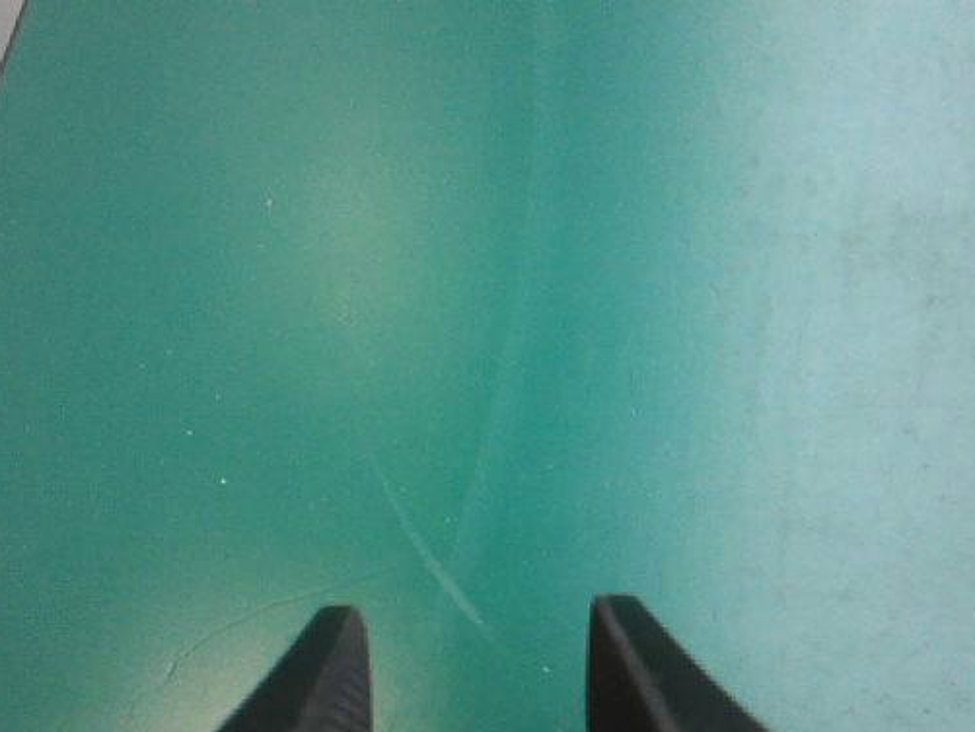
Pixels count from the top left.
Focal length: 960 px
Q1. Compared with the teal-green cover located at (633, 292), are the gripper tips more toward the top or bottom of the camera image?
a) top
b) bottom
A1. b) bottom

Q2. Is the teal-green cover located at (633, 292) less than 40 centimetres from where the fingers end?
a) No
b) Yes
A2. b) Yes

